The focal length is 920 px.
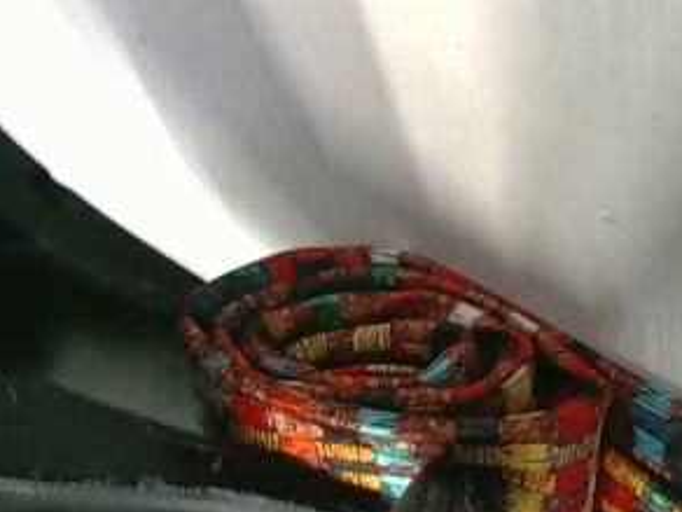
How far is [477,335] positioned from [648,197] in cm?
4.3

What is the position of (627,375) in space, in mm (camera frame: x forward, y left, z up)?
(132, -43, -18)

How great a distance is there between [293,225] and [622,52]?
0.363ft

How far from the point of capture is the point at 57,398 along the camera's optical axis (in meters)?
0.14

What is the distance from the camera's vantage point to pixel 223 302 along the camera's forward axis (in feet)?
0.52

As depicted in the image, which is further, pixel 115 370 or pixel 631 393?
pixel 115 370

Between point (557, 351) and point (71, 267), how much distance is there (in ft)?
0.28

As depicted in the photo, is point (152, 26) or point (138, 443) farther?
point (152, 26)

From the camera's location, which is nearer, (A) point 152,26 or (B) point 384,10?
(B) point 384,10

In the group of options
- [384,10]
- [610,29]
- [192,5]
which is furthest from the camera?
[192,5]

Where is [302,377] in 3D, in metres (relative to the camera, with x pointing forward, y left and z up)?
(0.144, 0.006, -0.019)

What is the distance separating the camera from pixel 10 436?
5.30 inches

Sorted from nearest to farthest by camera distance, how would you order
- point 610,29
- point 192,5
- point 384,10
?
point 610,29 < point 384,10 < point 192,5

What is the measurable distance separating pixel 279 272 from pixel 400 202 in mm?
24

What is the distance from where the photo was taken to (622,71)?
99mm

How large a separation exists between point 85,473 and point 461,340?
2.37 inches

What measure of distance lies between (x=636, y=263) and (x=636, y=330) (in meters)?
0.01

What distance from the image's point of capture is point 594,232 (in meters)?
0.12

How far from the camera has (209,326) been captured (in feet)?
0.51

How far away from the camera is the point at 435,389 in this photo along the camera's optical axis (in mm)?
135

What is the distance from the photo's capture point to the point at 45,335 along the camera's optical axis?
172 millimetres

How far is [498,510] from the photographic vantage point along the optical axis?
0.12m

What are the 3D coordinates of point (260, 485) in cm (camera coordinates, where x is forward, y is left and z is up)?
(14.2, 1.2, -3.6)
